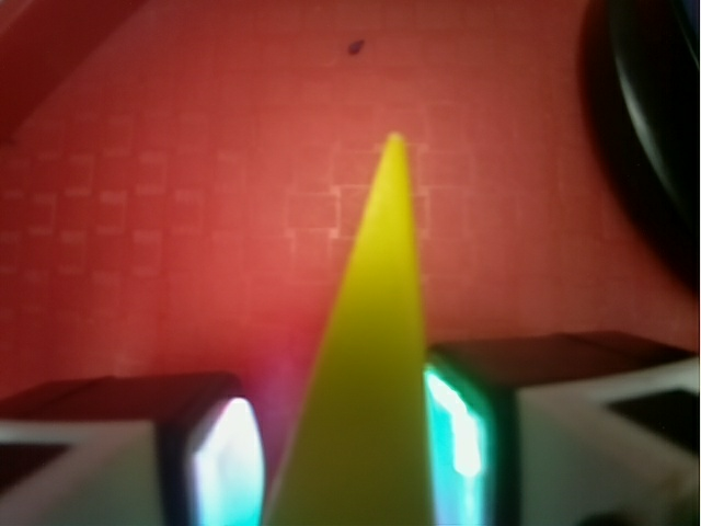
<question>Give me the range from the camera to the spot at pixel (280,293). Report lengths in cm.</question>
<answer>about 7.7 cm</answer>
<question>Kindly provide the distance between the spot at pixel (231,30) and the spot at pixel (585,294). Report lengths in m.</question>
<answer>about 0.099 m</answer>
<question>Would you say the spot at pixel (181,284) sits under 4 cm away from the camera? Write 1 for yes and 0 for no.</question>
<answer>0</answer>
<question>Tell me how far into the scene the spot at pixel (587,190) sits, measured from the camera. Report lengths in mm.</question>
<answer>about 76 mm</answer>
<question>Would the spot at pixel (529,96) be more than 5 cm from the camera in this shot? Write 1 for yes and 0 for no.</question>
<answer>1</answer>
